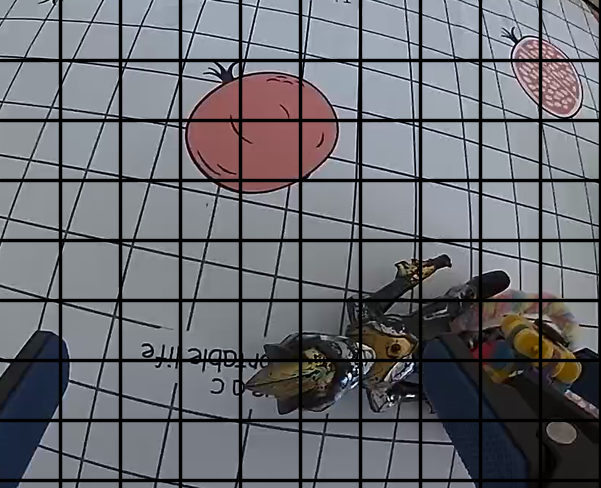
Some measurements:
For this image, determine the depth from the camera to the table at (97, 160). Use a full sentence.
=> Looking through the camera, the table at (97, 160) is about 7.1 inches away.
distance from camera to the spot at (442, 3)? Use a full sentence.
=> The spot at (442, 3) has a depth from the camera of 10.0 inches.
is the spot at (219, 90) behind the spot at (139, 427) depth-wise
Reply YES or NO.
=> YES
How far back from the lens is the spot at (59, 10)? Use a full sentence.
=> From where the picture was taken, the spot at (59, 10) is about 8.0 inches away.
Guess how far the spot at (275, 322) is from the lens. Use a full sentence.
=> From the lens, the spot at (275, 322) is about 6.8 inches away.
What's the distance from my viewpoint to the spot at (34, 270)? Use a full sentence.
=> In camera coordinates, the spot at (34, 270) has a depth of 6.3 inches.
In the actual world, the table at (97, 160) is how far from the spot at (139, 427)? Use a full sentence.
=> The vector from the table at (97, 160) to the spot at (139, 427) has a length of 4.4 inches.
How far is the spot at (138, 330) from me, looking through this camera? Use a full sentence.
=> Relative to the camera, the spot at (138, 330) sits at a depth of 6.4 inches.
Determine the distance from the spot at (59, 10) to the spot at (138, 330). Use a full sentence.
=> The distance separating the spot at (59, 10) and the spot at (138, 330) is roughly 7.2 inches.
